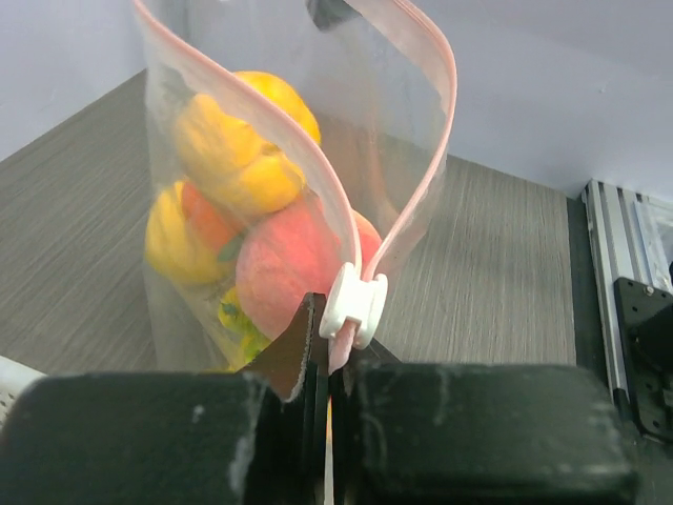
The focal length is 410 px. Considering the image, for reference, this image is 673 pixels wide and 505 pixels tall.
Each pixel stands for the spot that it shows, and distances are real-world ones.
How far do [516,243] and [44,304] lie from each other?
0.533m

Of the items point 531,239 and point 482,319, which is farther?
point 531,239

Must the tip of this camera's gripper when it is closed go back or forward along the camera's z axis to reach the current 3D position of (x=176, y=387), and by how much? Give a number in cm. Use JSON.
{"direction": "back", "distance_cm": 11.6}

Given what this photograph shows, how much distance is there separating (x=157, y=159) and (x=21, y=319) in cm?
23.5

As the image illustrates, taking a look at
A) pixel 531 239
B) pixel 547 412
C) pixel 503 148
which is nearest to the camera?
pixel 547 412

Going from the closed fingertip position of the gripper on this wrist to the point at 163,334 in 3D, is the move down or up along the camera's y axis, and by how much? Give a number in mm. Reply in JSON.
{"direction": "down", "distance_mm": 55}

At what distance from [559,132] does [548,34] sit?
0.476 feet

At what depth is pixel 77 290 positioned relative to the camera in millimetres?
398

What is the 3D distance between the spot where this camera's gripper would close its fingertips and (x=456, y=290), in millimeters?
347

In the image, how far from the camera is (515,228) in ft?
1.810

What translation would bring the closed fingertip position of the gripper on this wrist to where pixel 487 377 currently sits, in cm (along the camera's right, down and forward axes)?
(1.6, -0.8, -11.5)

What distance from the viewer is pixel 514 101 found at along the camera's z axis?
60.8 centimetres

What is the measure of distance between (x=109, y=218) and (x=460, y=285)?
40.4cm

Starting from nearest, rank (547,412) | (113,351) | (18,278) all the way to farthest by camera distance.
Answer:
(547,412)
(113,351)
(18,278)

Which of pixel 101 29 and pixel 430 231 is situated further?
pixel 101 29

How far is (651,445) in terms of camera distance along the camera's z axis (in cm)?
37.6

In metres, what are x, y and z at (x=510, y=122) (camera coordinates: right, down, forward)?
(0.266, -0.203, 0.631)

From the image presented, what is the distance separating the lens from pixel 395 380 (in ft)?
0.116

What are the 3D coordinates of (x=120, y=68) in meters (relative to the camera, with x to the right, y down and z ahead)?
(-0.331, -0.283, 0.622)

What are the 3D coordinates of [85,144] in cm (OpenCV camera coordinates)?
(-33.0, -14.4, 53.5)

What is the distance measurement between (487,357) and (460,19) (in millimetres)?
448

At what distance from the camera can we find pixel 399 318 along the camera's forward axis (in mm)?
431

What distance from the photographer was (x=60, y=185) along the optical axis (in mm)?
483

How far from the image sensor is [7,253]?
1.358 feet

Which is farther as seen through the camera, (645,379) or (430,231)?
(430,231)

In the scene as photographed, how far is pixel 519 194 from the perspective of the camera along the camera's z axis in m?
0.603

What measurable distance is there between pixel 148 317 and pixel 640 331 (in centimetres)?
50.8
